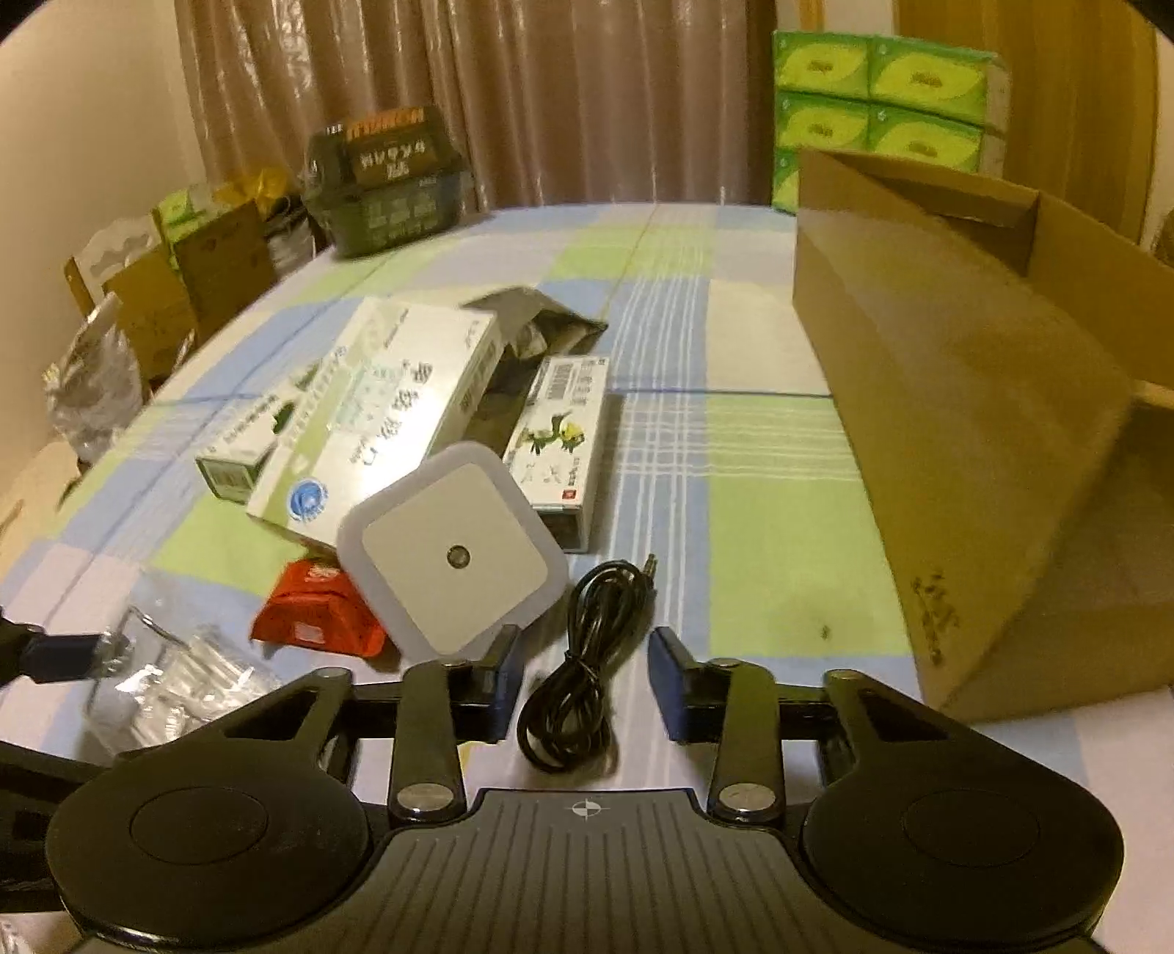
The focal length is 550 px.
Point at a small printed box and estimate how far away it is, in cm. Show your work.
Location: (566, 434)
Endpoints: (506, 446), (598, 455)
Size in pixels = √((598 - 506)² + (455 - 446)²) = 92 px
Actual size ≈ 4.1 cm
Distance = focal length × actual size / size in pixels = 550 × 4.1 / 92 = 24.5 cm
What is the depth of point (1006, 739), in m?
0.14
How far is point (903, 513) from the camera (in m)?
0.19
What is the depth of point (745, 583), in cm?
20.7
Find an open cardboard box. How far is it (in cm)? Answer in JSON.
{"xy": [954, 412], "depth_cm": 13.8}
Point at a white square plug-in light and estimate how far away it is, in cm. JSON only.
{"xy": [456, 558], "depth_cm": 17.3}
